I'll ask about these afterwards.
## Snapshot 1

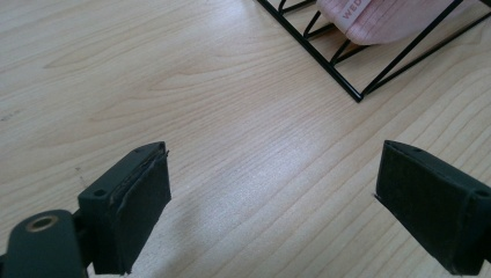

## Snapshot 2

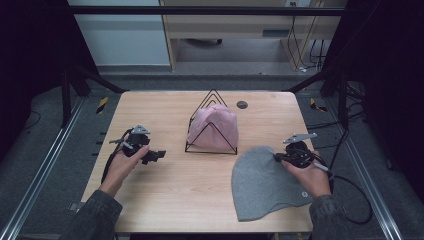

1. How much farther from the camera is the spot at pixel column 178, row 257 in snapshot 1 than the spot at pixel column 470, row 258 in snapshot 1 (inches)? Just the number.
2.4
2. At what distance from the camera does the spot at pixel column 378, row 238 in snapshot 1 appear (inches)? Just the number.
5.4
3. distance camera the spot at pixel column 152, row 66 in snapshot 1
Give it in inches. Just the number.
7.0
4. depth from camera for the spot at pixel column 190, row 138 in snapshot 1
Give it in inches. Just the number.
6.1
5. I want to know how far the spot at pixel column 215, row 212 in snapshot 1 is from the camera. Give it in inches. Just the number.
5.4
